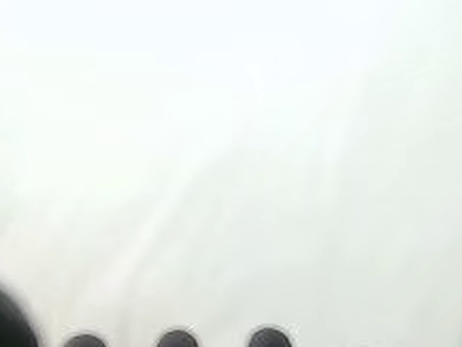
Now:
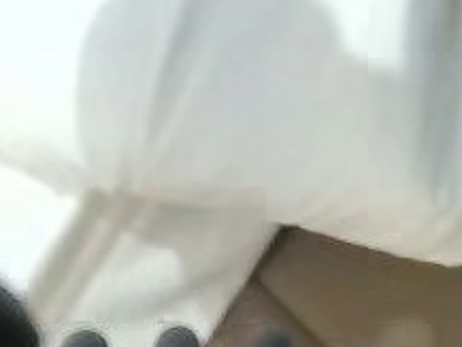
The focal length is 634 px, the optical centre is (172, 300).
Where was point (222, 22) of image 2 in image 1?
out of view
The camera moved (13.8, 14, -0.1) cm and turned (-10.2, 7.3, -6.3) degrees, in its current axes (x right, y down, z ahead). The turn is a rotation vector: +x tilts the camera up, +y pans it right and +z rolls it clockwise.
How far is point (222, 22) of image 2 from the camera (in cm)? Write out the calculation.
In image 1: out of view, so can't triangulate
Depth ≈ 28.6 cm
